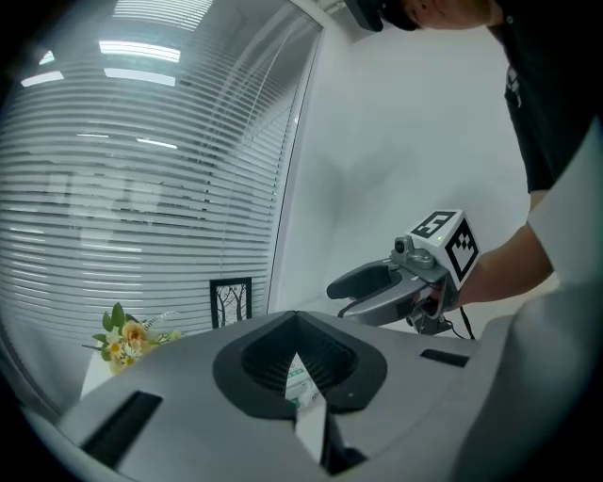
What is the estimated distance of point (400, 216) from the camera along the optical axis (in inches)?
18.57

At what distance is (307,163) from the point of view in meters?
0.50

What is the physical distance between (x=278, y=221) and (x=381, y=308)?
1.341ft

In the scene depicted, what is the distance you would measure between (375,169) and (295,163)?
1.161 ft

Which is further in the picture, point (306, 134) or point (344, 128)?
point (344, 128)

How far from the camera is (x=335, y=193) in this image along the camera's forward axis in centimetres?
64.3

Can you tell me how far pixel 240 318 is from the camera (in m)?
0.38

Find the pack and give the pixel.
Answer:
(302, 382)

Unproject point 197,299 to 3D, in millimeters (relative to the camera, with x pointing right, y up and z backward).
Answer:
(-302, -171, -344)

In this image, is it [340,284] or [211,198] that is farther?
[211,198]

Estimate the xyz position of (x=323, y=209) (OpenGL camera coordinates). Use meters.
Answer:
(0.099, 0.141, -0.609)

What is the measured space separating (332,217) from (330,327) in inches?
24.45

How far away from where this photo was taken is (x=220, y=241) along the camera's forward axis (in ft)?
1.23

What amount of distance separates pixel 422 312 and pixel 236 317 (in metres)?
0.44

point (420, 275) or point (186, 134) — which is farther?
point (186, 134)

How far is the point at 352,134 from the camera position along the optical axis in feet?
2.01

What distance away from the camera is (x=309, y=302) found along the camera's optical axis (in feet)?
2.13

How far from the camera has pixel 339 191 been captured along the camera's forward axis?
66.5cm
